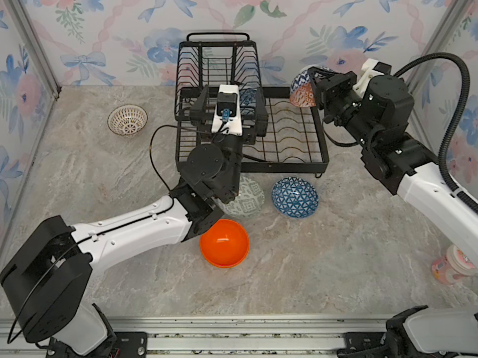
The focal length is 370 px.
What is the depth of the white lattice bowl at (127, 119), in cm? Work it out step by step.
Endpoints: (107, 119), (147, 119)
True span: about 11.7 cm
Apparent span = 147 - 107 = 40 px
Distance = focal length * true span / apparent span = 370 * 11.7 / 40 = 108.2 cm
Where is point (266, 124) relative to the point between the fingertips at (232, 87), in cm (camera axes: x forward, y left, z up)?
-4.4, -5.8, -7.0
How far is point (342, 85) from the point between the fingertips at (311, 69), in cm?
10.7
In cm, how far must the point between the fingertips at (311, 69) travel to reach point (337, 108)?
12.5
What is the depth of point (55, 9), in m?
1.03
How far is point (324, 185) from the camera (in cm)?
100.4
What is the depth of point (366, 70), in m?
0.69
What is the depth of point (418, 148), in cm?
57.1
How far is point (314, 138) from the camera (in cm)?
108.5
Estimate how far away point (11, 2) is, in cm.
97.3
